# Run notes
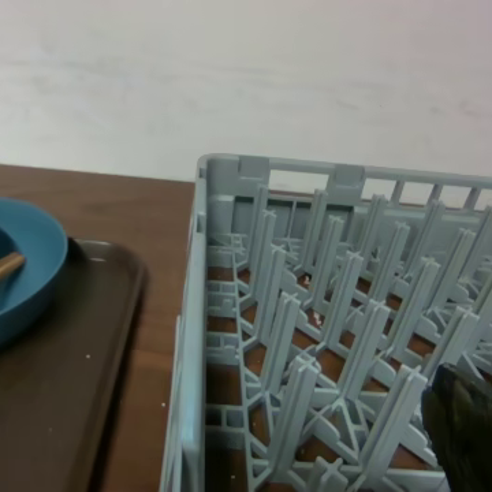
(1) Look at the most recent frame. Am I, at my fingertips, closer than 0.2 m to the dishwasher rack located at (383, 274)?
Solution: No.
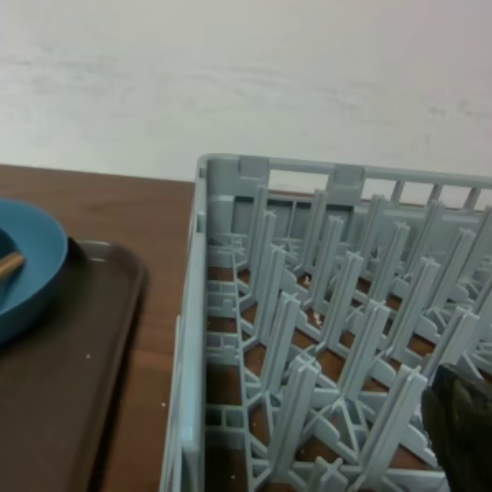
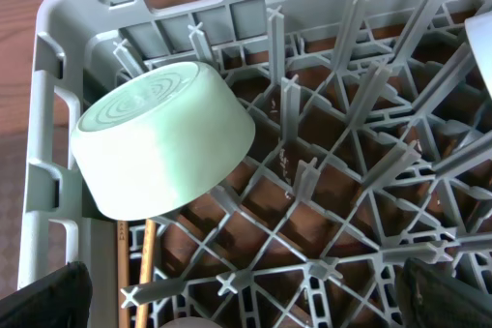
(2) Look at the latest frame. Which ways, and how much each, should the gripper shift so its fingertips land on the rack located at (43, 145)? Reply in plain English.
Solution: 0.121 m left, 0.006 m up and 0.110 m forward from the fingertips.
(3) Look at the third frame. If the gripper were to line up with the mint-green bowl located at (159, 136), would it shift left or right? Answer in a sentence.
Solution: The answer is left.
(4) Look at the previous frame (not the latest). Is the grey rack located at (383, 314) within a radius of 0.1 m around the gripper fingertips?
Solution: No.
